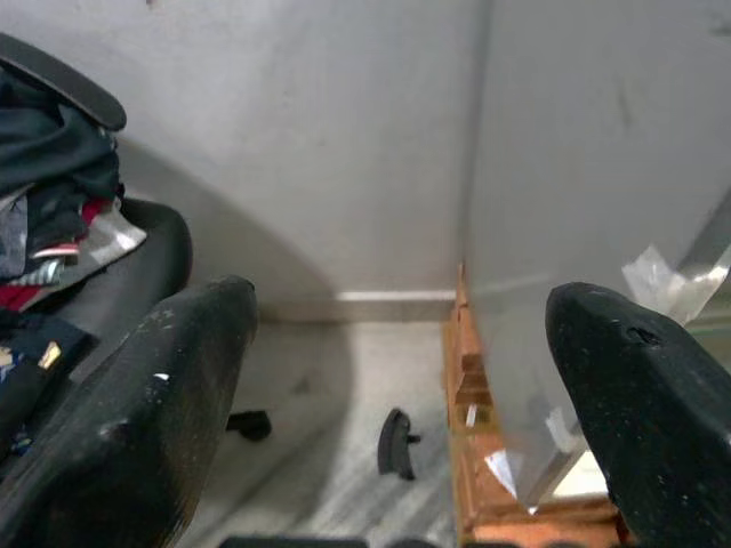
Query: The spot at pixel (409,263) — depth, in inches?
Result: It's about 33.8 in away.
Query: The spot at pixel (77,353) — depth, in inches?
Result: It's about 17.8 in away.
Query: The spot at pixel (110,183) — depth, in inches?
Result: It's about 19.7 in away.
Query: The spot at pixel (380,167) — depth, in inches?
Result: It's about 28.1 in away.
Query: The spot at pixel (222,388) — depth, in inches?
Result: It's about 3.2 in away.
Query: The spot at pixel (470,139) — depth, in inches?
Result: It's about 26.2 in away.
